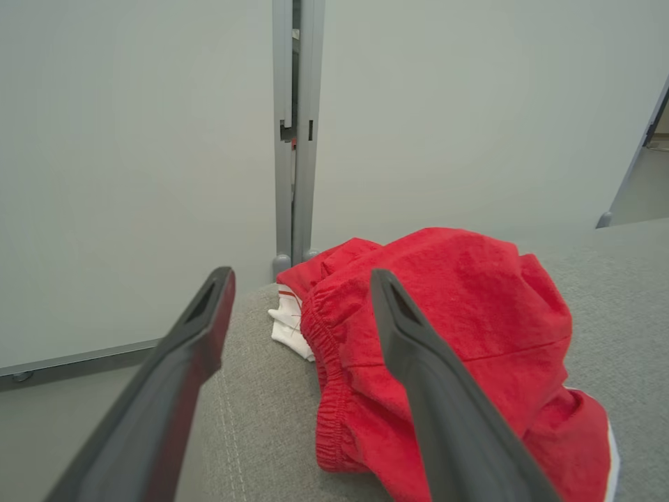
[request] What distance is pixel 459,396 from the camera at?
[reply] 6.9 cm
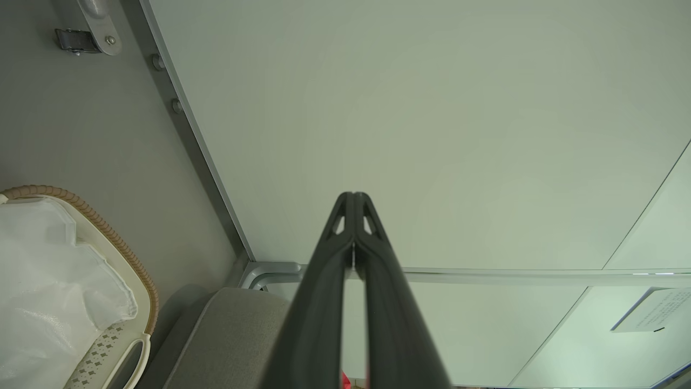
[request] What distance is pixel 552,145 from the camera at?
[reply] 56.0 cm
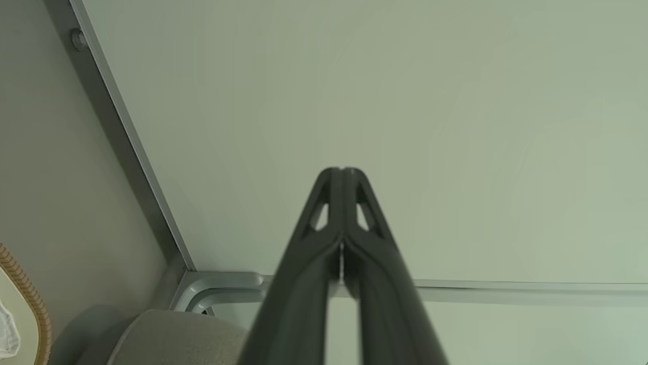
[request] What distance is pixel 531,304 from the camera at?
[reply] 86.4 cm
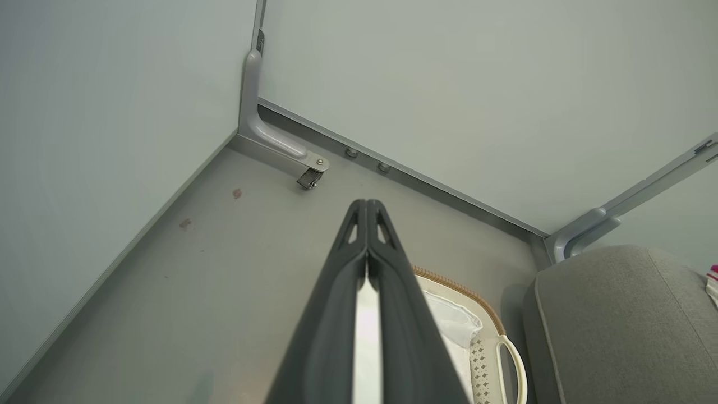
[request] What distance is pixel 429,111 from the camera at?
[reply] 62.1 cm
